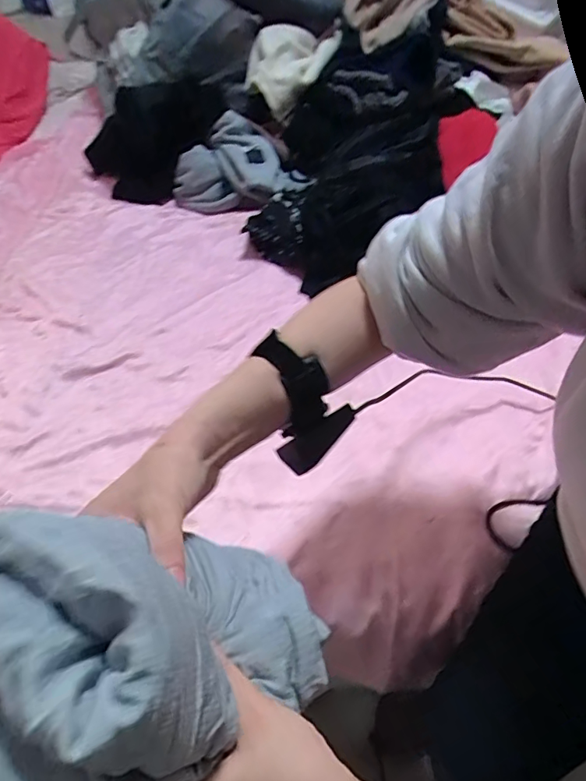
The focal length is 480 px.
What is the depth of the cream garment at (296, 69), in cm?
101.4
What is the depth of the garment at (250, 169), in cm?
94.0
